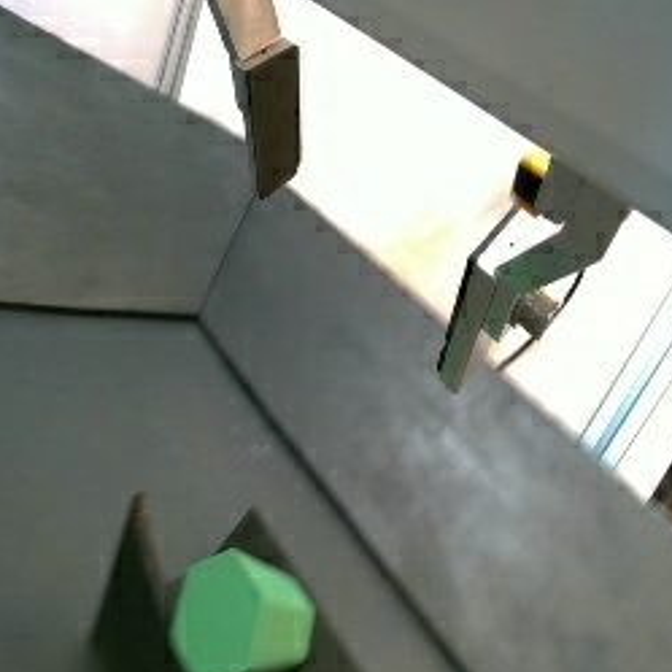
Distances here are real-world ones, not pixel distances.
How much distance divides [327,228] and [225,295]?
6.07 inches

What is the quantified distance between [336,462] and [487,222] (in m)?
0.318

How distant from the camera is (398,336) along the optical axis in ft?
1.594

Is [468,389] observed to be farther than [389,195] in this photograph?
No

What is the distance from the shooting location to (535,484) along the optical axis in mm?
398

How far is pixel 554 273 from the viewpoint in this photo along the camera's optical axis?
100 millimetres

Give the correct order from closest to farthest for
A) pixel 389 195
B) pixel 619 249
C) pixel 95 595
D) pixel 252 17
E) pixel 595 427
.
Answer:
pixel 252 17, pixel 95 595, pixel 595 427, pixel 619 249, pixel 389 195

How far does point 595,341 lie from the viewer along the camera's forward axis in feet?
1.616

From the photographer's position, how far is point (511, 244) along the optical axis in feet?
0.354

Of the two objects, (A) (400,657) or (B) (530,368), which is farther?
(B) (530,368)

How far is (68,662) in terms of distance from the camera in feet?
0.681

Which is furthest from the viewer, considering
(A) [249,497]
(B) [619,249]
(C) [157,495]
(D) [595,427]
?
(B) [619,249]

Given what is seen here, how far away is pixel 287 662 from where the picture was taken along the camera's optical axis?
0.711ft

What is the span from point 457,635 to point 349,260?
0.337 metres

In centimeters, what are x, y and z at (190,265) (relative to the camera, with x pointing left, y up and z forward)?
(18.0, 6.5, 52.0)

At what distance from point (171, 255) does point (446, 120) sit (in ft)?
1.299

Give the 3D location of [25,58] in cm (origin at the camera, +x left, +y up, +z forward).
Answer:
(29.0, 19.5, 38.9)

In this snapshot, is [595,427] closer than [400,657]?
No

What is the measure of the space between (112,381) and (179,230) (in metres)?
0.189

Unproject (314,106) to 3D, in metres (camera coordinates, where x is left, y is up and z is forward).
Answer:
(0.037, 0.294, 0.722)

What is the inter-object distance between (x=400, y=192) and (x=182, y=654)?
1.784ft

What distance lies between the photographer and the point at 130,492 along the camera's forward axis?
0.299 meters

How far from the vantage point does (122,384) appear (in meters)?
0.376
